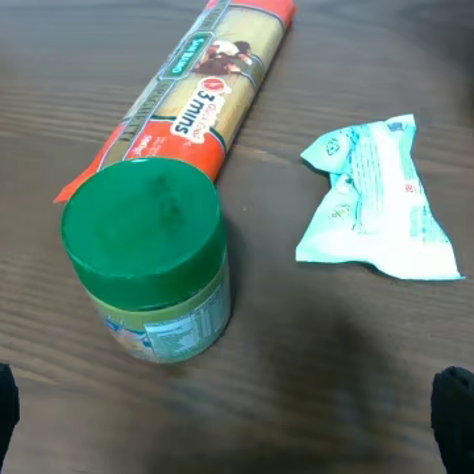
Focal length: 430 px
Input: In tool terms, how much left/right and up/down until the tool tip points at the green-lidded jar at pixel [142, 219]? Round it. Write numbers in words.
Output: left: three centimetres, up: zero centimetres
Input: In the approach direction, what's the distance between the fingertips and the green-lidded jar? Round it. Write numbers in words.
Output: nine centimetres
